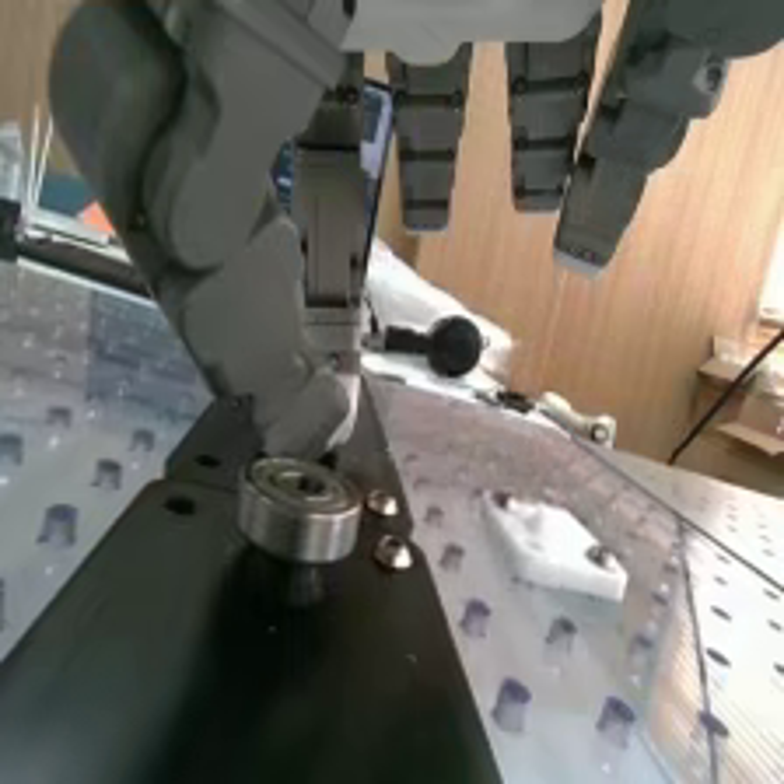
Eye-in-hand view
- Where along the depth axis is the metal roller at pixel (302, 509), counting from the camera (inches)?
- It's about 3.4 inches away.
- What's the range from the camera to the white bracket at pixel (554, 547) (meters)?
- Roughly 0.155 meters from the viewpoint.
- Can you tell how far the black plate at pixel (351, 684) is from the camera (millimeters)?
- Roughly 76 millimeters.
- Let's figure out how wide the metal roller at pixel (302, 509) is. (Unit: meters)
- That'd be about 0.022 meters.
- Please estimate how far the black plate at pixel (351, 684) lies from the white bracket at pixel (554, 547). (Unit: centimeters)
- Straight line: 9.8 centimeters.
